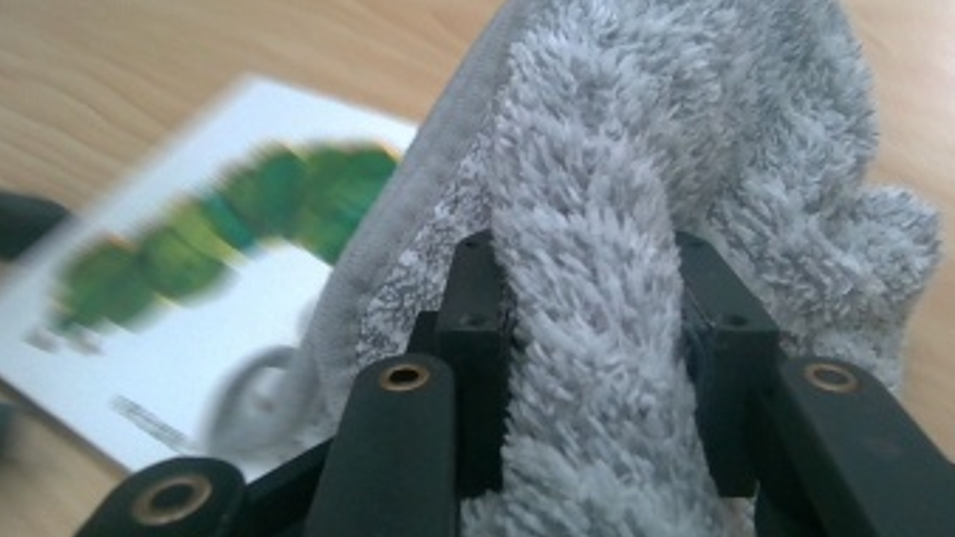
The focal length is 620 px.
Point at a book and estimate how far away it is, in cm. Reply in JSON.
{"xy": [165, 292], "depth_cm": 17.5}
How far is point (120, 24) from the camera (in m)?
0.318
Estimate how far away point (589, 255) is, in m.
0.082
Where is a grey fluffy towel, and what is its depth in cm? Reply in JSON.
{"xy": [651, 111], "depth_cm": 9.3}
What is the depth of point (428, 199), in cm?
10.5
